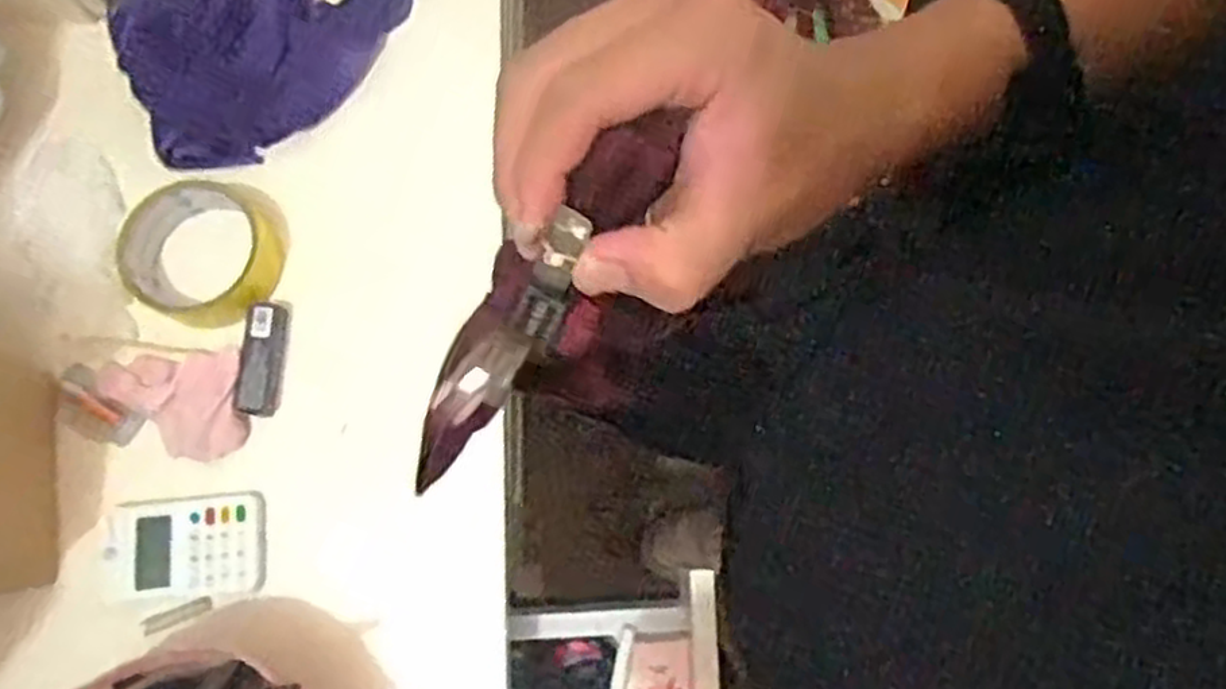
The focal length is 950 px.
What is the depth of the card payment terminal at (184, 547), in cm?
55.4
